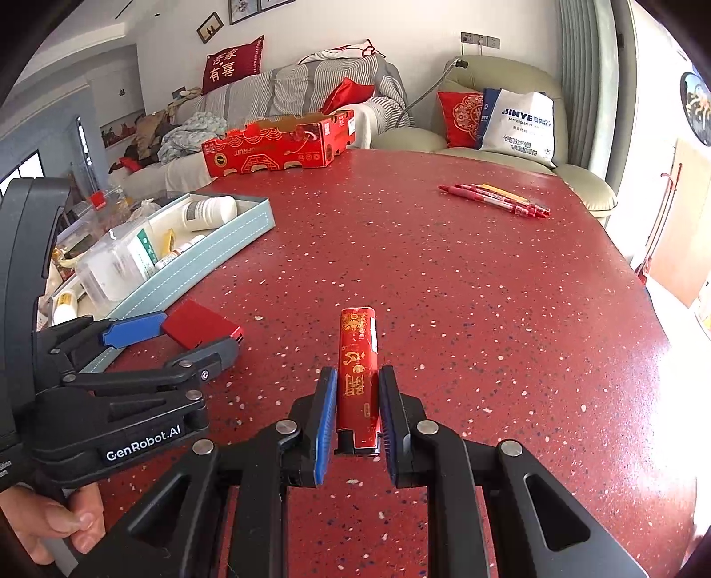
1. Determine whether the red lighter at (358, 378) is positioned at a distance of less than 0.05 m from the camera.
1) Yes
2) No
2
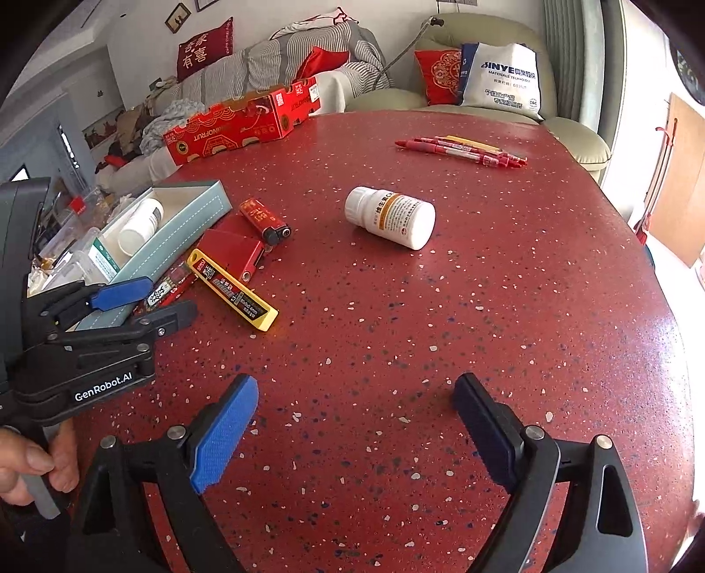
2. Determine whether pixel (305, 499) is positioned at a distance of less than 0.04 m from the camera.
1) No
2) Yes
1
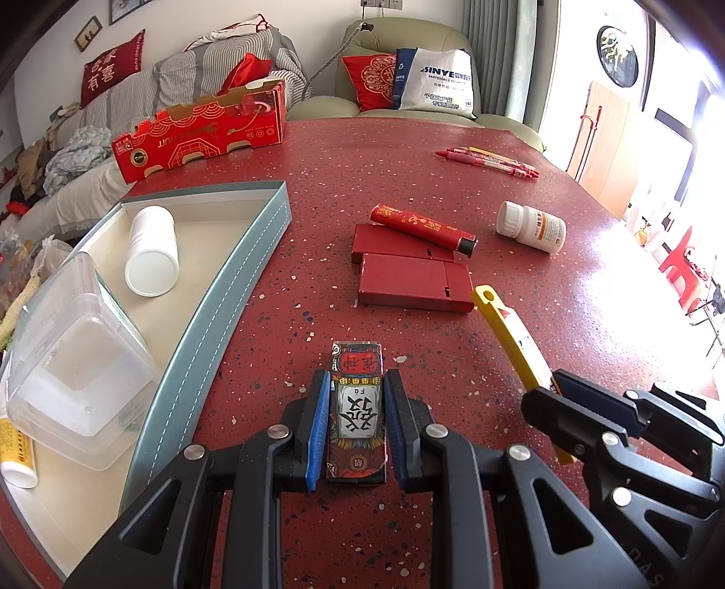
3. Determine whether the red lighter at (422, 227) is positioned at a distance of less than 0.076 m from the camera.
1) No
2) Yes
1
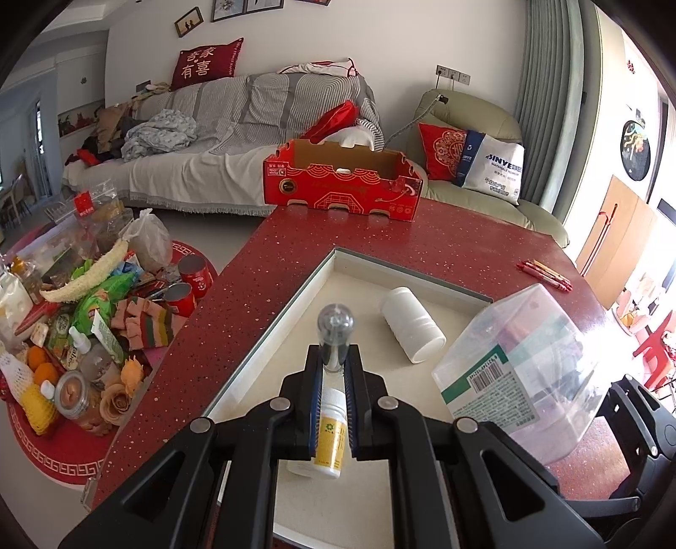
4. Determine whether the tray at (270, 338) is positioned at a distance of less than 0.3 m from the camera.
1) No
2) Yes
2
